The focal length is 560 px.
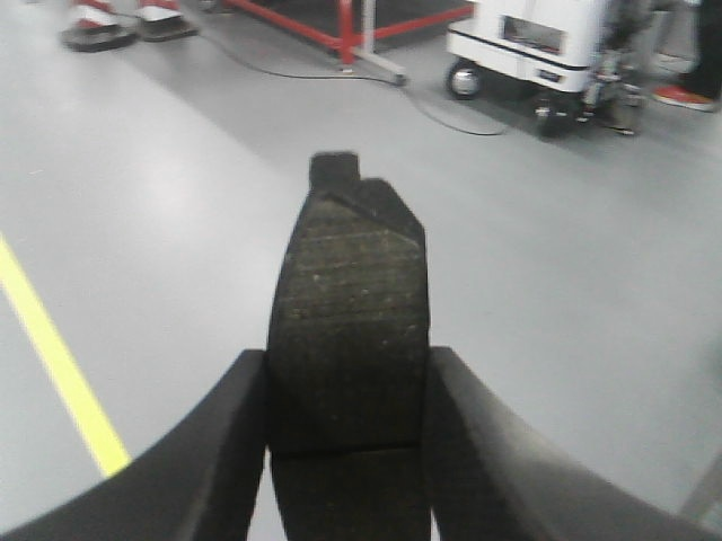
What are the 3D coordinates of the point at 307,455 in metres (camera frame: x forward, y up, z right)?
(0.115, -0.043, -0.008)

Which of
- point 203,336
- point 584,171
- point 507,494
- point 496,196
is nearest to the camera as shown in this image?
point 507,494

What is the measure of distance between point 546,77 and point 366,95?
34.78 inches

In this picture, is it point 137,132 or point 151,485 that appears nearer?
point 151,485

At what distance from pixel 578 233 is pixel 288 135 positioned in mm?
1272

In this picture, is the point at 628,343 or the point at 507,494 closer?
the point at 507,494

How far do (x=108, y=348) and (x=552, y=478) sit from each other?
1563mm

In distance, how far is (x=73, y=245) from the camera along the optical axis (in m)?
1.815

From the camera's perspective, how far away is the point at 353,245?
0.114 metres

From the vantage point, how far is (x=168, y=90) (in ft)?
9.276

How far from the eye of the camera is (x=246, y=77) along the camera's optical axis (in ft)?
9.818

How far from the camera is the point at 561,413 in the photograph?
134.6cm

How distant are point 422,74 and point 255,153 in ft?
4.032

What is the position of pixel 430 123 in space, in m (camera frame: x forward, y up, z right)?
(2.609, 0.583, 0.391)

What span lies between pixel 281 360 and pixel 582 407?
1428mm

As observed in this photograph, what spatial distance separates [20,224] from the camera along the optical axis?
190.2 cm

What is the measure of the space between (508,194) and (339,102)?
3.479ft

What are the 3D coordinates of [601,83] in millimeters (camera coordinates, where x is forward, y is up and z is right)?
(2518, 738, 1148)

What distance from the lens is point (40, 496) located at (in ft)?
3.797

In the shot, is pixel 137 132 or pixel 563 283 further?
pixel 137 132

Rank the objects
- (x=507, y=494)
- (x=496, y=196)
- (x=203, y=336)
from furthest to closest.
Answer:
1. (x=496, y=196)
2. (x=203, y=336)
3. (x=507, y=494)

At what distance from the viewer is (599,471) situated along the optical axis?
1227 mm

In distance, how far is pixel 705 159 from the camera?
234.6cm
